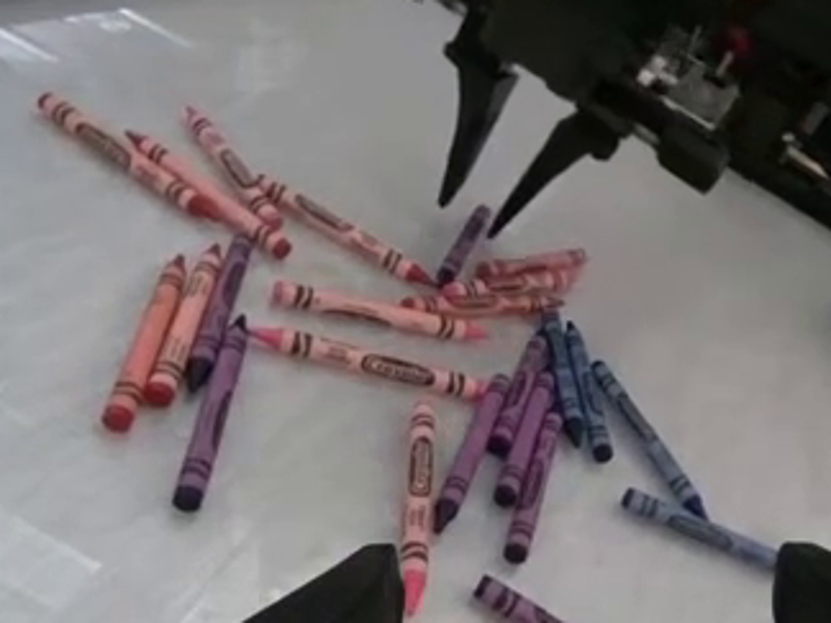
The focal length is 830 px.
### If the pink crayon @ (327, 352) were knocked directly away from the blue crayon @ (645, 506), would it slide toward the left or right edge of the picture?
Left

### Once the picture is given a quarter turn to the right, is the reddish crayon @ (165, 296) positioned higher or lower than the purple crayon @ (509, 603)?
Higher

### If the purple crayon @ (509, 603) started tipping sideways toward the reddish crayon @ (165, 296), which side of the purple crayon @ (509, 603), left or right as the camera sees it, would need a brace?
Left

